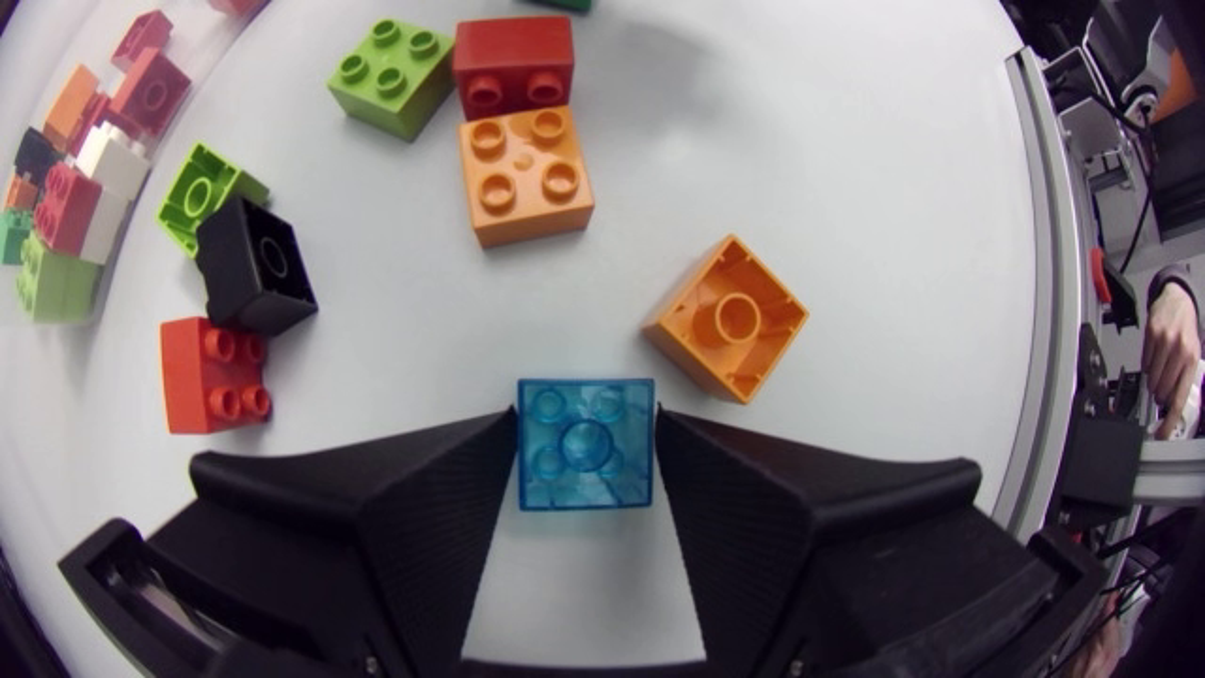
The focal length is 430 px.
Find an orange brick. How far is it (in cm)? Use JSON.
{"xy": [520, 151], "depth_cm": 10.5}
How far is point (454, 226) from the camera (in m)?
0.119
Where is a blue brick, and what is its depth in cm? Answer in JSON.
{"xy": [584, 417], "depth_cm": 9.6}
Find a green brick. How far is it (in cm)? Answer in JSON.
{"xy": [390, 81], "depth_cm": 10.5}
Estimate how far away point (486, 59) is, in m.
0.094
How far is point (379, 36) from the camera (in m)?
0.101
